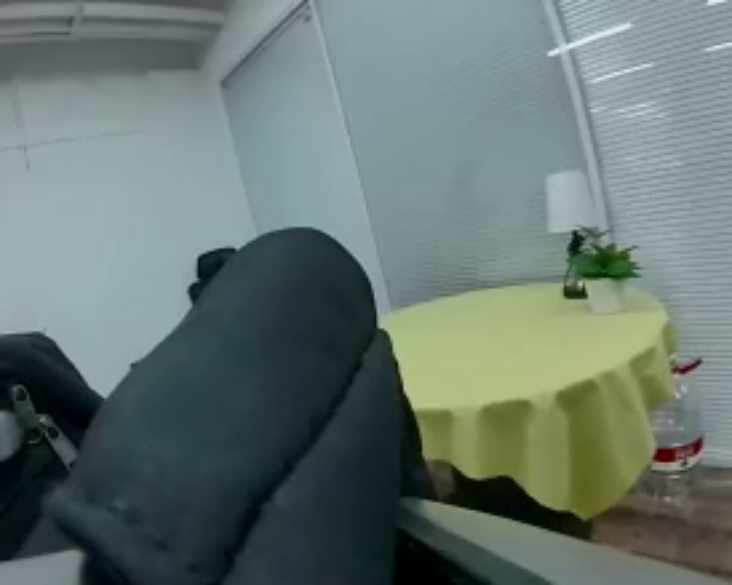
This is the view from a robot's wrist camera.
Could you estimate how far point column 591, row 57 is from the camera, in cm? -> 115.4
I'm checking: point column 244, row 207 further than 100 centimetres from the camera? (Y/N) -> Y
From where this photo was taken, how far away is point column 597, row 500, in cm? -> 67.0
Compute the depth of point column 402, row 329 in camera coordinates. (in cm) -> 135.7
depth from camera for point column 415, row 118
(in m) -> 1.695
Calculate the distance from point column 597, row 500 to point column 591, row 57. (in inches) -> 52.2
